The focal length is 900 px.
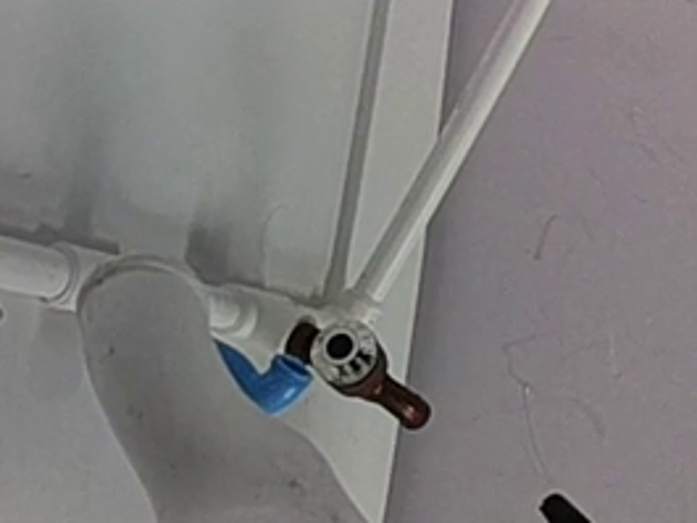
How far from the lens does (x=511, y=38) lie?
0.676 meters

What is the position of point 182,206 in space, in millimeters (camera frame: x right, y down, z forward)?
(-104, -34, 554)

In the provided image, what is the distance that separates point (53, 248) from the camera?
44.0cm

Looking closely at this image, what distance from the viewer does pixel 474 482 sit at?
83.3 centimetres

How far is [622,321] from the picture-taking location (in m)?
0.795

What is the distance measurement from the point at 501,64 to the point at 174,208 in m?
0.288

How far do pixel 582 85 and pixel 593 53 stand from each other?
0.035 metres

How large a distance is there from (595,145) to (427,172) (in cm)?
23.1

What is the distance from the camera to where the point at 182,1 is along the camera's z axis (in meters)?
0.539

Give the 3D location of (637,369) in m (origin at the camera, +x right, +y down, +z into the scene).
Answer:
(0.261, 0.099, 0.780)

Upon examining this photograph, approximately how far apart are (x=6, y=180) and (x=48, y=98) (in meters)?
0.051

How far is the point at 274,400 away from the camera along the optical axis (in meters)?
0.401

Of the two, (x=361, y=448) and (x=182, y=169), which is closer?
(x=182, y=169)

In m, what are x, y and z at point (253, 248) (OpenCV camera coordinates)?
(-0.066, -0.009, 0.625)

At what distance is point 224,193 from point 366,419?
0.964 feet

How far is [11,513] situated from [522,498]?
0.505m

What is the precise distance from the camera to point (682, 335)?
76.6 centimetres

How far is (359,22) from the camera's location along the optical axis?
2.409ft

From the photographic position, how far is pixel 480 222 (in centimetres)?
87.6
